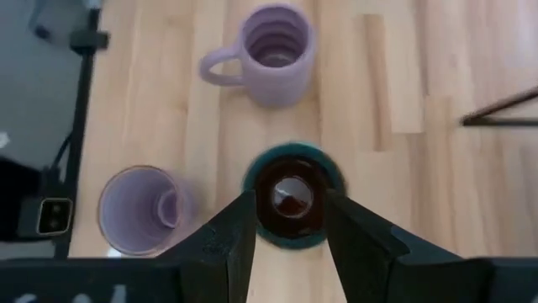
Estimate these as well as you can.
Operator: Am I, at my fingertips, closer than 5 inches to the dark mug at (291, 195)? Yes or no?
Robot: no
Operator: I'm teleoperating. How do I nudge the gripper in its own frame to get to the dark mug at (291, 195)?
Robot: right: 0.7 inches, down: 4.1 inches and forward: 7.4 inches
